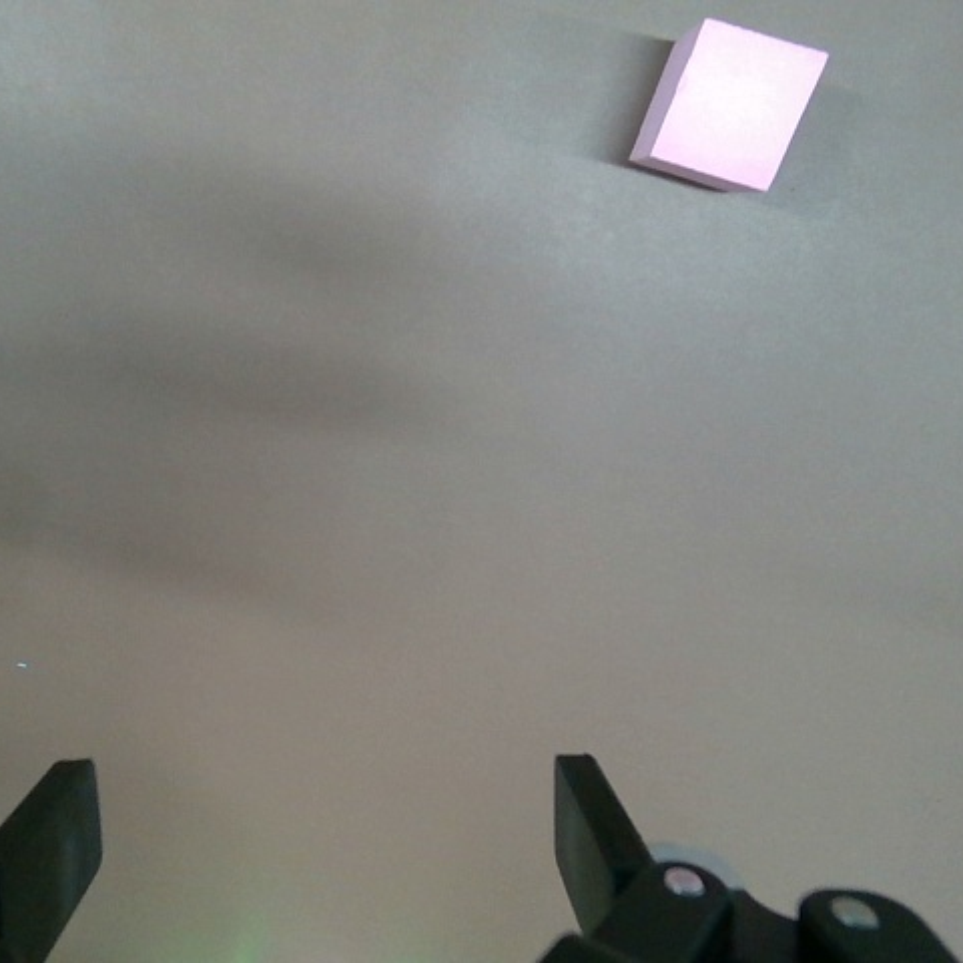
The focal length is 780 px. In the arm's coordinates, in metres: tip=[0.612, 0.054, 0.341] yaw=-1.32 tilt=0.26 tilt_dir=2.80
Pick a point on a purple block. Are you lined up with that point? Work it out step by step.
Purple block: pixel (733, 91)
Going straight down, the gripper lands at: (436, 403)
Offset right in the picture ≈ 0.141 m
Offset up in the picture ≈ 0.166 m
Picture right, in the arm's axes = (cos(yaw), sin(yaw)) = (cos(-1.32), sin(-1.32)) = (0.248, -0.969)
Picture up, in the arm's axes = (-sin(yaw), cos(yaw)) = (0.969, 0.248)
Move = offset right × picture right + offset up × picture up = 0.141 × (0.248, -0.969) + 0.166 × (0.969, 0.248) = (0.196, -0.095) m
Target = tip + move = (0.612, 0.054) + (0.196, -0.095) = (0.808, -0.041) m
Distance to move = √(0.196² + (-0.095)²) = 0.218 m
Lined up (within 0.02 m)? 0.218 ≥ 0.02, so no
